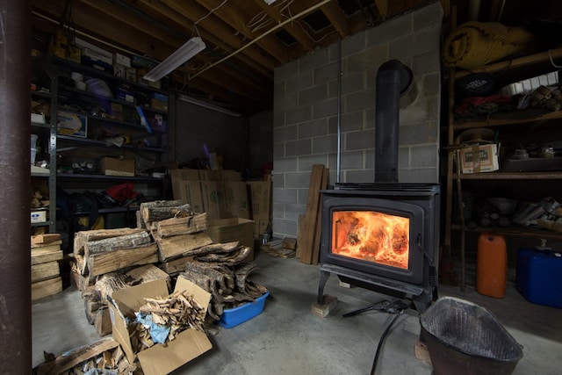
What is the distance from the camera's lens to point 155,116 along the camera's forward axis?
358 centimetres

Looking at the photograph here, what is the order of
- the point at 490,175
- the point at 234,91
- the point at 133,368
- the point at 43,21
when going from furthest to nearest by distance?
the point at 234,91, the point at 43,21, the point at 490,175, the point at 133,368

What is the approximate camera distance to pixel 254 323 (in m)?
1.56

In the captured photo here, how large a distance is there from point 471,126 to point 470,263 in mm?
1597

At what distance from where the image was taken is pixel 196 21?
7.95 ft

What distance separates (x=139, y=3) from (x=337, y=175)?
8.86ft

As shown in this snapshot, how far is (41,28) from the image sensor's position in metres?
2.55

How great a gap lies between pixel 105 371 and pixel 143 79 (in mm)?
3456

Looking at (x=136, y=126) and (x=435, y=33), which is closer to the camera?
(x=435, y=33)

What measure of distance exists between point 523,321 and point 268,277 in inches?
75.7

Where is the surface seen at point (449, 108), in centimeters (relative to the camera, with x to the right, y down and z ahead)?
(160, -75, 221)

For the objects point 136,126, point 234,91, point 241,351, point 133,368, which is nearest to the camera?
point 133,368

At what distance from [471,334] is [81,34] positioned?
444cm

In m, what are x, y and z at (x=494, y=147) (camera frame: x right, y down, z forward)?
(1.82, -0.34, 1.99)

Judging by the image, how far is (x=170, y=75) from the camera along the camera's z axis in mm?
3668

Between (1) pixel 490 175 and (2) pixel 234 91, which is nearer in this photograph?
(1) pixel 490 175

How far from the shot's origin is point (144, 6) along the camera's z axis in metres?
2.38

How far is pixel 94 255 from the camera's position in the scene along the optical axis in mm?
1612

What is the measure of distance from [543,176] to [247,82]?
12.3ft

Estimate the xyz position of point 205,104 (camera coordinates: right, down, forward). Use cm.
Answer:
(-145, -157, 444)

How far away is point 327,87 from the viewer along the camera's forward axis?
2836mm

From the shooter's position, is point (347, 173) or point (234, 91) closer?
point (347, 173)

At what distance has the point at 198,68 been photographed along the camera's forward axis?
3443 mm
